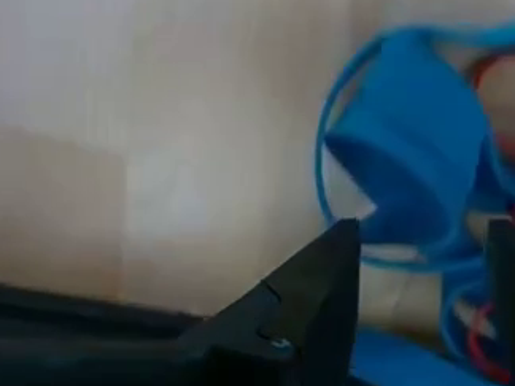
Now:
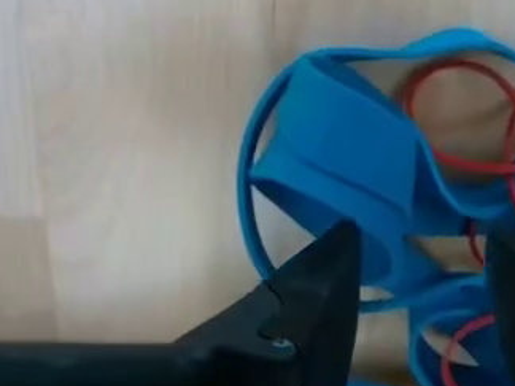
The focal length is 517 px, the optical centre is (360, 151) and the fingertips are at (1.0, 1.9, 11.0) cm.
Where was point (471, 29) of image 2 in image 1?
out of view
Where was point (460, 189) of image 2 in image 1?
[512, 170]
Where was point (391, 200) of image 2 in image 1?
[458, 173]
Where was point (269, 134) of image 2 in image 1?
[346, 99]
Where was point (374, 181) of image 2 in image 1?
[446, 154]
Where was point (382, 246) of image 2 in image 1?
[444, 213]
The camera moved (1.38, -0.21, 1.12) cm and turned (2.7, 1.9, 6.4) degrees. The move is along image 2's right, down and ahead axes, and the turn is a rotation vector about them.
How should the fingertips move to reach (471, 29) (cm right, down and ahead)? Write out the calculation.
In image 1: out of view, so can't triangulate
Depth ≈ 12.8 cm
Right of the camera = (x − centre x) × depth ÷ focal length = (471 − 360) × 12.8 ÷ 517 = 2.7 cm
Down from the camera = (y − centre y) × depth ÷ focal length = (29 − 151) × 12.8 ÷ 517 = -3.0 cm
Offset = (right, down, depth) − fingertips = (2.7, -3.0, 12.8) − (1.0, 1.9, 11.0) = (1.7, -4.9, 1.8) cm
Between the fingers? no
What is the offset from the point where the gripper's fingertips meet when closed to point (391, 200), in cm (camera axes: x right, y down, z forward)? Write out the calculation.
In image 1: (458, 173)
Lens distortion: small
Without the rotation = (458, 173) rotated by (-2.7, -1.9, -6.4) degrees = (444, 187)
Parallax in x = 444 − 391 = 53 px
Pixels from centre = 444 − 360 = 84 px
Depth = (focal length × move right − pixels from centre × move ahead) ÷ parallax = (517 × 1.38 − 84 × 1.12) ÷ 53 = (713.46 − 94.08) ÷ 53 = 619.38 ÷ 53 = 11.7 cm
Right of the camera = (x − centre x) × depth ÷ focal length = (391 − 360) × 11.7 ÷ 517 = 0.7 cm
Down from the camera = (y − centre y) × depth ÷ focal length = (200 − 151) × 11.7 ÷ 517 = 1.1 cm
Offset = (right, down, depth) − fingertips = (0.7, 1.1, 11.7) − (1.0, 1.9, 11.0) = (-0.3, -0.8, 0.7) cm
Between the fingers? maybe
